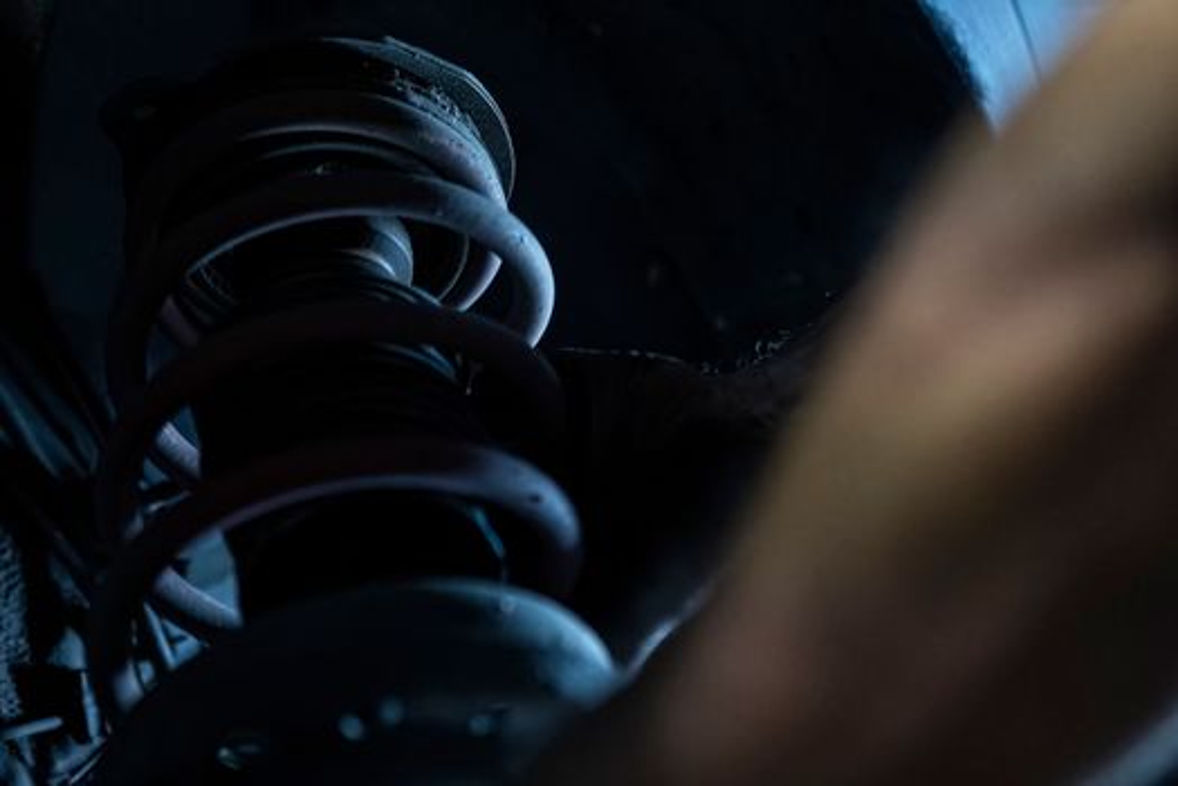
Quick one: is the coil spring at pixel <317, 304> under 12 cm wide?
no
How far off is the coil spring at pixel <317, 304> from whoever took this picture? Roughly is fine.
67 cm
